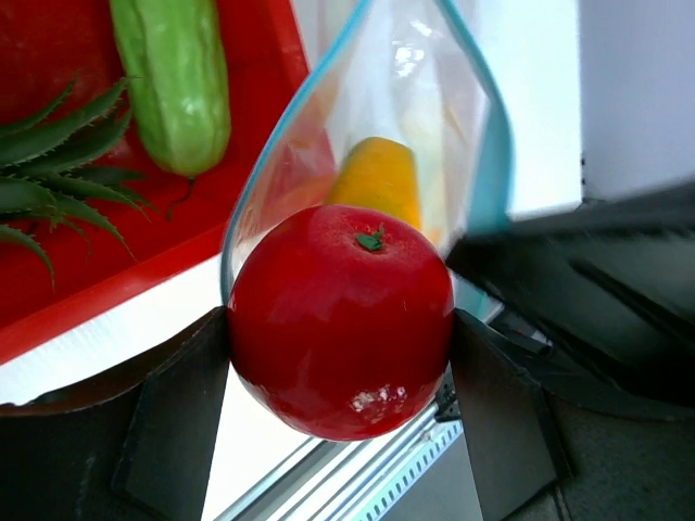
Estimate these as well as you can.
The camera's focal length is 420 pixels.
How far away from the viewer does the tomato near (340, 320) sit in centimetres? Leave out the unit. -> 11.3
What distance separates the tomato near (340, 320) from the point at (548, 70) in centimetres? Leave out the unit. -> 47.1
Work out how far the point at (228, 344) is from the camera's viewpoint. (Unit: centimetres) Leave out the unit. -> 13.3
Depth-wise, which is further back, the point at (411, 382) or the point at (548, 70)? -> point at (548, 70)
